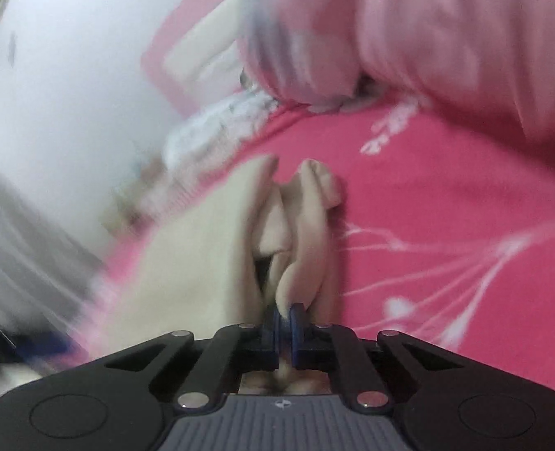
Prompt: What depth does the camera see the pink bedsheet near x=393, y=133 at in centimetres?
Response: Approx. 26.7 cm

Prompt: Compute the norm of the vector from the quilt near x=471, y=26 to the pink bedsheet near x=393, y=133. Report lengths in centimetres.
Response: Approx. 17.5 cm

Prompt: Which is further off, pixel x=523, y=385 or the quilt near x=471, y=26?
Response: The quilt near x=471, y=26

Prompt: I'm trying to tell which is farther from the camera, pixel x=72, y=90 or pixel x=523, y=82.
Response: Pixel x=72, y=90

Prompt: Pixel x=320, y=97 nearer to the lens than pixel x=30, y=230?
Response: Yes

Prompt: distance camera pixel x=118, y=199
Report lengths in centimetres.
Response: Approx. 158.9 cm

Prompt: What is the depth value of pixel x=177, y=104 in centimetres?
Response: Approx. 142.4 cm

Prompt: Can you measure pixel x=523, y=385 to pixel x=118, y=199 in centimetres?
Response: Approx. 182.6 cm

